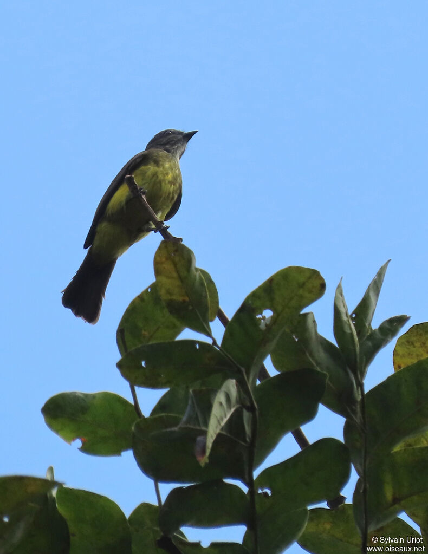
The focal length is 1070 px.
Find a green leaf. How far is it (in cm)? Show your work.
Location: (172, 364)
Edge pixels: (118, 367), (228, 359)
Apparent span = √((228 − 118)² + (367 − 359)²) = 110 px
Actual span ≈ 6.9 cm
Distance from the camera = focal length × actual span ÷ apparent span = 1070 × 6.9 ÷ 110 = 67.1 cm
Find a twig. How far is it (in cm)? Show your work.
Location: (294, 431)
Edge pixels: (220, 308), (339, 504)
Apparent span = √((339 − 220)² + (504 − 308)²) = 229 px
Actual span ≈ 15.2 cm
Distance from the camera = focal length × actual span ÷ apparent span = 1070 × 15.2 ÷ 229 = 71.0 cm
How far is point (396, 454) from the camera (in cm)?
68.1
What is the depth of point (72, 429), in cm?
69.3
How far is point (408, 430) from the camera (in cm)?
67.8
